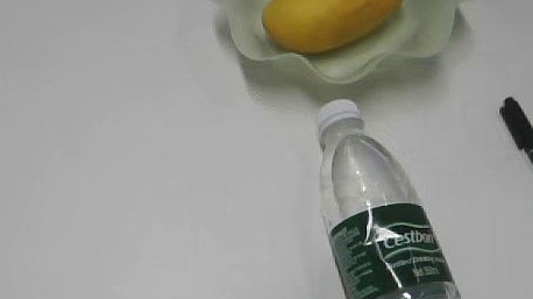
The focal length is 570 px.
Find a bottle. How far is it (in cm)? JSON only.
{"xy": [396, 277], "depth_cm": 32.5}
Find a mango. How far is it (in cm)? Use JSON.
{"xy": [339, 4], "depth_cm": 44.0}
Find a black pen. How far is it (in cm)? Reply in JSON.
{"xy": [527, 142], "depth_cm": 42.3}
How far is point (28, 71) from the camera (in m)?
0.477
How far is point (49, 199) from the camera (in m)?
0.415
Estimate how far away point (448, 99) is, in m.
0.452
